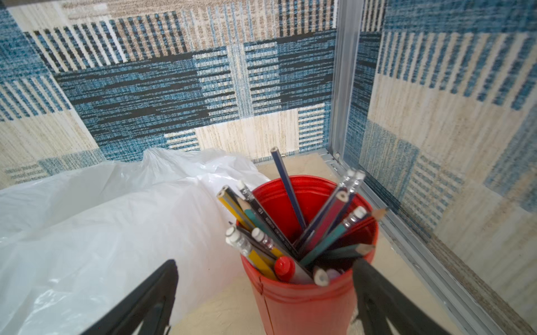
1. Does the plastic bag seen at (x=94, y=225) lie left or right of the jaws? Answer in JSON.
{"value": "left"}
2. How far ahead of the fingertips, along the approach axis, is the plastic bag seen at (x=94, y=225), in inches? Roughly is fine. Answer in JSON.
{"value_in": 2}
